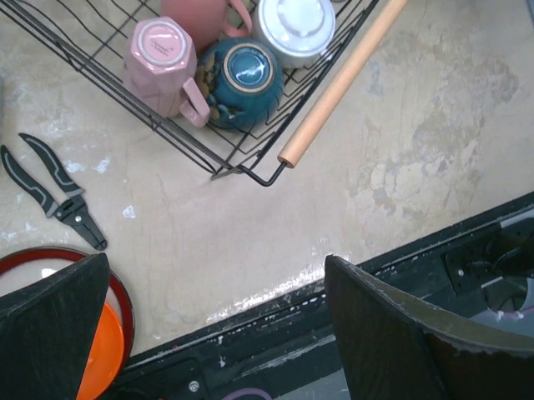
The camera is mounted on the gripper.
Input: Dragging a cursor across the photo from the right edge to the left edge, which would it pass first, the white cup or the pink mug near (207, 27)?
Output: the white cup
Input: Were the photo reflected across its horizontal midline, where would the orange plate near (104, 362) end up, right or left?
Output: left
Input: Suppose the pink mug is pushed on its left side, camera view. Does it slide toward the white cup?
Output: yes
Input: Pushing the orange plate near (104, 362) from its left side in the image, would it travel toward the middle or the edge of the photo?
Output: the middle
